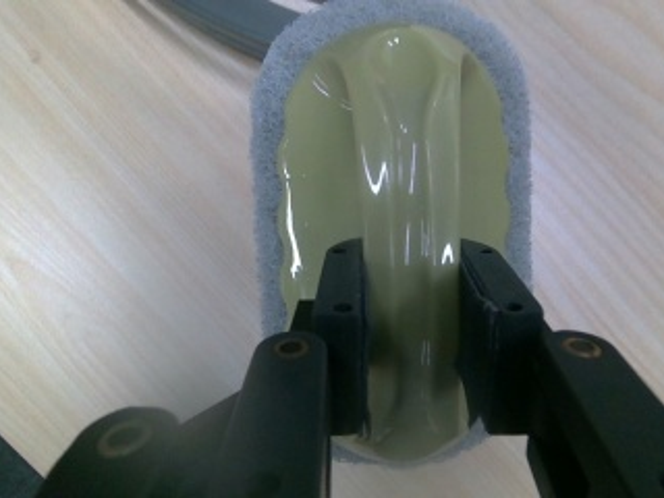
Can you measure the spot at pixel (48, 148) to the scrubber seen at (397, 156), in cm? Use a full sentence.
The real-world distance between the spot at pixel (48, 148) and the scrubber seen at (397, 156) is approximately 20.4 cm.
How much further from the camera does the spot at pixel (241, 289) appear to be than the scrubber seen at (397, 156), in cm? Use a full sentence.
Behind the scrubber seen at (397, 156), at a greater camera distance, sits the spot at pixel (241, 289), by 13.6 cm.
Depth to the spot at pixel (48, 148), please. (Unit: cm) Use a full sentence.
In this image, the depth of the spot at pixel (48, 148) is roughly 22.8 cm.
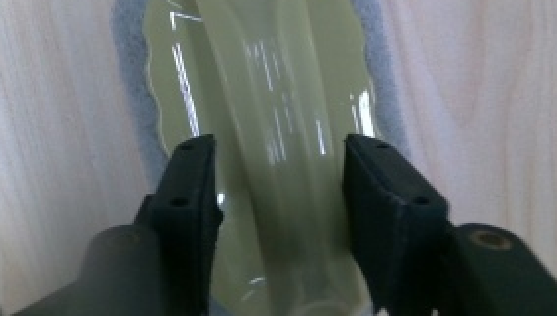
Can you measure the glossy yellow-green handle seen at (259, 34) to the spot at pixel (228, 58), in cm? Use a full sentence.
The real-world distance between the glossy yellow-green handle seen at (259, 34) and the spot at pixel (228, 58) is approximately 0.9 cm.
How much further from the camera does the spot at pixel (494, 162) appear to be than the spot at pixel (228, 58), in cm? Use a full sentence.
Behind the spot at pixel (228, 58), at a greater camera distance, sits the spot at pixel (494, 162), by 7.0 cm.
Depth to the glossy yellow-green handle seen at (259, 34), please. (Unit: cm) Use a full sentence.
In this image, the depth of the glossy yellow-green handle seen at (259, 34) is roughly 9.3 cm.
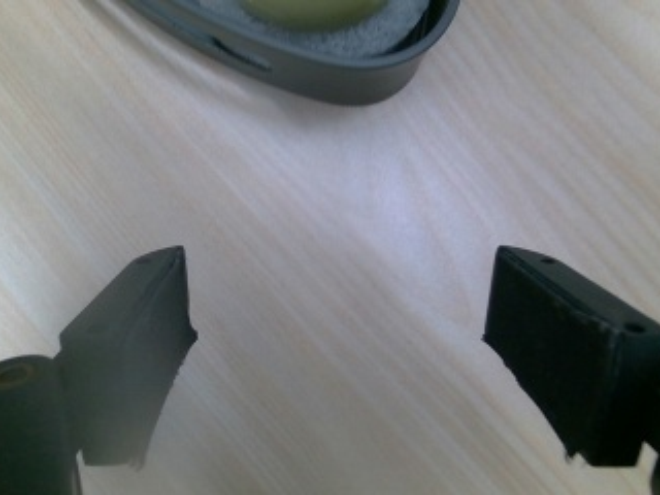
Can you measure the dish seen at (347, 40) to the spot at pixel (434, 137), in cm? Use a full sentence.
The real-world distance between the dish seen at (347, 40) and the spot at pixel (434, 137) is approximately 5.2 cm.
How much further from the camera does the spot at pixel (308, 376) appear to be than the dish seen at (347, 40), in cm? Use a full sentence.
Behind the dish seen at (347, 40), at a greater camera distance, sits the spot at pixel (308, 376), by 3.4 cm.
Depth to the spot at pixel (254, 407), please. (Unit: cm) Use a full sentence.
In this image, the depth of the spot at pixel (254, 407) is roughly 17.4 cm.
